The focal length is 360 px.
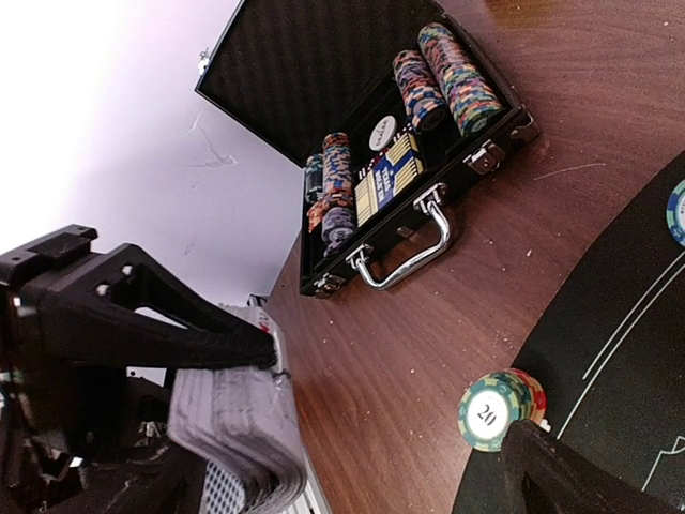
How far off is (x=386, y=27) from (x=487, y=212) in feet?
0.875

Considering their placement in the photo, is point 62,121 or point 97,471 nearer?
point 97,471

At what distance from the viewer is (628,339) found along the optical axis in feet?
0.468

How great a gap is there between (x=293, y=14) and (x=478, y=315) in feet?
1.296

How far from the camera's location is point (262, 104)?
47.0 centimetres

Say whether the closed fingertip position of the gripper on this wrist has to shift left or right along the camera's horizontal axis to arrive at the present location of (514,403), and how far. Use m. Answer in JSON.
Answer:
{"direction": "right", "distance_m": 0.082}

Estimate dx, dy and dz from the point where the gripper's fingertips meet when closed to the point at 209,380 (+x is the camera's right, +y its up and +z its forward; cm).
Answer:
(-4.6, 1.4, 1.4)

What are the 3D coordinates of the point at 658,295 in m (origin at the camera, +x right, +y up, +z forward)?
(0.156, -0.020, 0.135)

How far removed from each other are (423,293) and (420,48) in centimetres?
26.9

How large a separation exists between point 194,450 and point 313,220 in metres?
0.363

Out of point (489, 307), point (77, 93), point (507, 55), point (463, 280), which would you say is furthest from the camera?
point (77, 93)

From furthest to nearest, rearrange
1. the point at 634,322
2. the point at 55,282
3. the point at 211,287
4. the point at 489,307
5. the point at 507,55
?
the point at 211,287 → the point at 507,55 → the point at 489,307 → the point at 634,322 → the point at 55,282

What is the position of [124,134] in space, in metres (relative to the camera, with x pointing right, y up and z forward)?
(-0.339, 0.182, 0.462)

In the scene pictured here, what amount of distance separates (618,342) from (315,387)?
1.008 ft

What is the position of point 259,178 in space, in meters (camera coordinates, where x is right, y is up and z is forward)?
(-0.142, 0.123, 0.569)

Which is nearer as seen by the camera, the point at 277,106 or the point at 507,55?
the point at 507,55

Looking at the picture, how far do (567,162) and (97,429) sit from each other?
0.984ft

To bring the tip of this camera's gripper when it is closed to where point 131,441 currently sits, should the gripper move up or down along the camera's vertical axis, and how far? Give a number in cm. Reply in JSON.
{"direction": "down", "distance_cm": 2.5}

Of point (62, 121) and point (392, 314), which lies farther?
point (62, 121)

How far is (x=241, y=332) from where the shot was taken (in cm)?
12.8

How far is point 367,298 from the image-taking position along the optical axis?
0.352 m

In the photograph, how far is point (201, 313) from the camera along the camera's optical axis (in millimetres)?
134

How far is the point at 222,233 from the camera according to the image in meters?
0.589

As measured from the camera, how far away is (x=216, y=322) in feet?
0.432

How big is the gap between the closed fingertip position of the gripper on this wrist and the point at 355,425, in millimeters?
234

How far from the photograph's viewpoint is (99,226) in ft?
1.660

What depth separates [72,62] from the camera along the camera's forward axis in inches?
14.81
